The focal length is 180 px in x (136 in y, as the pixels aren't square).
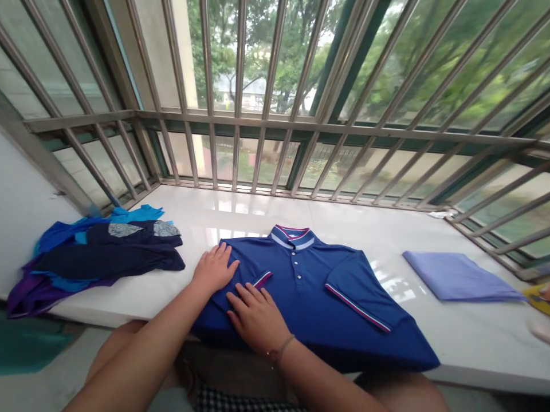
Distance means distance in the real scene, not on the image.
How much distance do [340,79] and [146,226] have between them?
87.2 centimetres

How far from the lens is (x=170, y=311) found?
0.342m

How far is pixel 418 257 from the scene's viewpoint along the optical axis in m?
0.670

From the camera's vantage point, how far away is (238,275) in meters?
0.515

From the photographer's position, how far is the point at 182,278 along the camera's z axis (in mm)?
469

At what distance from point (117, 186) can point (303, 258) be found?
0.812 meters

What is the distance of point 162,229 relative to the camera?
1.909 ft

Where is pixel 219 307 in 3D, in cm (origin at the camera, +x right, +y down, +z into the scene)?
(-14.0, 33.6, 44.3)

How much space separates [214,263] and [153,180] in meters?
0.704

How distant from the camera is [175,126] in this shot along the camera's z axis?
0.727 metres

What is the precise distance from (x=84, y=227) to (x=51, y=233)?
0.228 ft

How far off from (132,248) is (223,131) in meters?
0.654

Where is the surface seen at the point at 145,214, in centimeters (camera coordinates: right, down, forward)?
(-51.0, 4.3, 63.3)

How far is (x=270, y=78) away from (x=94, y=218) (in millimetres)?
814

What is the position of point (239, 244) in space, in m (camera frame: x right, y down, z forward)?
(-0.128, 0.176, 0.614)

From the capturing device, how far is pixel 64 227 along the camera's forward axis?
0.423 m

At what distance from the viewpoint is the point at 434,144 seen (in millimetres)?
748

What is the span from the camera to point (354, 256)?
65.6 cm
